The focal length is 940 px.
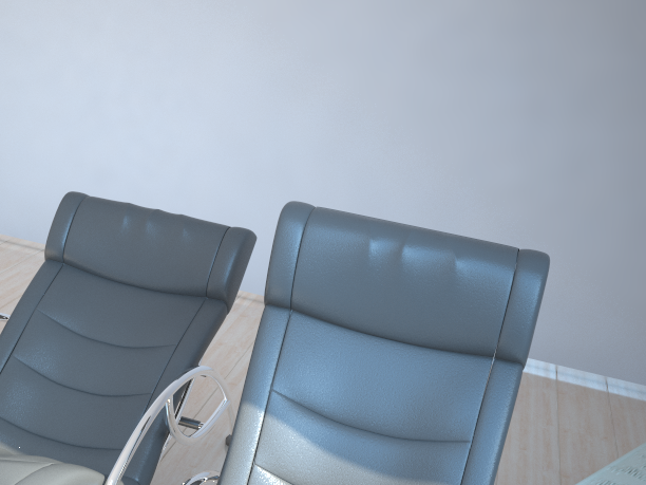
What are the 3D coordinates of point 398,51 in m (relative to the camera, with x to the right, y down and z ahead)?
(0.38, -0.96, 4.75)

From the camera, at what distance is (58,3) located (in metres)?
5.07

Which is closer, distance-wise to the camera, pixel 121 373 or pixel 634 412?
pixel 121 373

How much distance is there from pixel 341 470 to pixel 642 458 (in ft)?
4.00

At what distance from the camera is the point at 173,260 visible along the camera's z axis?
3307mm

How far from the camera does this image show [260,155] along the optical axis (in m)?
5.05

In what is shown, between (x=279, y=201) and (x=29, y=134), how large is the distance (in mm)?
1542

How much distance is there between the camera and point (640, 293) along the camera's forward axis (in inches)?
190

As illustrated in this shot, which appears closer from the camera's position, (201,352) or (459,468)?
(459,468)

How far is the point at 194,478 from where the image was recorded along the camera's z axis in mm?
2375

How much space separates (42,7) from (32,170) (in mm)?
943

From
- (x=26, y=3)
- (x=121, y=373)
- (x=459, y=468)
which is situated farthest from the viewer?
(x=26, y=3)

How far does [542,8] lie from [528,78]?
33 centimetres

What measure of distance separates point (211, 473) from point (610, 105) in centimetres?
297

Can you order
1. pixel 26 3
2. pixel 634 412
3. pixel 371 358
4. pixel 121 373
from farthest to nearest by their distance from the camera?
pixel 26 3 > pixel 634 412 > pixel 121 373 > pixel 371 358

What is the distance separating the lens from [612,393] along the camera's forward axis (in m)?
4.88

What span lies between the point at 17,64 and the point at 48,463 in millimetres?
3528

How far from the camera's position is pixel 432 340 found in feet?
8.39

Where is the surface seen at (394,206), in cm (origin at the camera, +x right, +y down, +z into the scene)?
(37, -19, 497)

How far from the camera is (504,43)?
4.63m

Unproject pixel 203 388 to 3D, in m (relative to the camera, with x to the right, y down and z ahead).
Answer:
(-0.54, 0.66, 4.19)

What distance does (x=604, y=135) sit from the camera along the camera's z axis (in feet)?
15.3

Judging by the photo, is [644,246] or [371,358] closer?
[371,358]
